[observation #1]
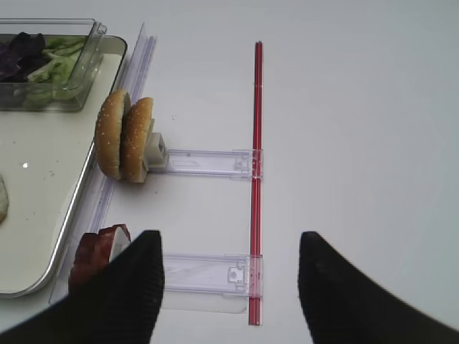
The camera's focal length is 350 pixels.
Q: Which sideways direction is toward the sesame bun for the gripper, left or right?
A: Left.
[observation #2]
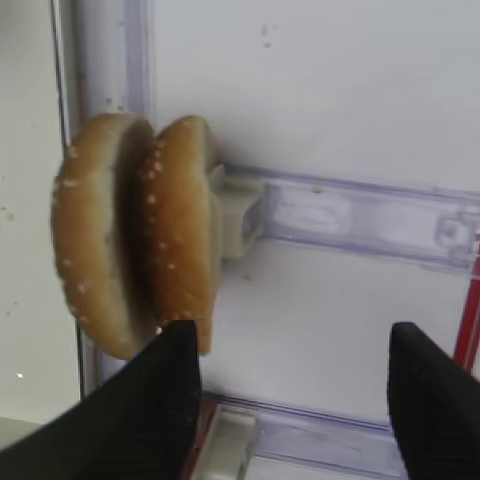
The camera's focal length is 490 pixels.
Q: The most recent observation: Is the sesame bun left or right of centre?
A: Left.
